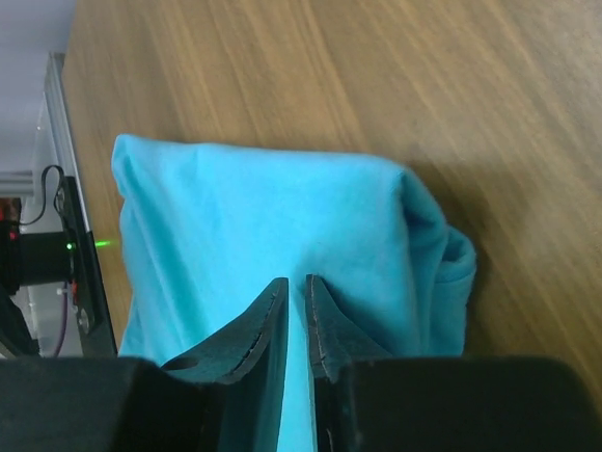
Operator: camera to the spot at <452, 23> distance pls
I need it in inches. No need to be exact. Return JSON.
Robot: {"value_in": 5}
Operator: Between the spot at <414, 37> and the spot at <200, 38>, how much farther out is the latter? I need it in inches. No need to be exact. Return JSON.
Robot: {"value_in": 4}
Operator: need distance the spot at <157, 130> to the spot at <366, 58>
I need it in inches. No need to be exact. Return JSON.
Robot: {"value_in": 8}
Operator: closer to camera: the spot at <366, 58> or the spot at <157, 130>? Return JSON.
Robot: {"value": "spot at <366, 58>"}
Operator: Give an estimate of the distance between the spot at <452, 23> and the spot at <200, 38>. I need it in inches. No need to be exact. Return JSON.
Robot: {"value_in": 7}
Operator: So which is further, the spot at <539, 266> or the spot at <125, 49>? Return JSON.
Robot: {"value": "spot at <125, 49>"}
